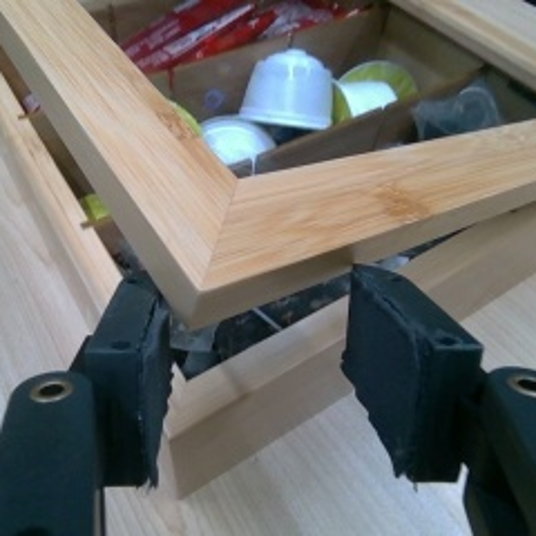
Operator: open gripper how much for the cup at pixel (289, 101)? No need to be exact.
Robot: Best guess: 40 millimetres.
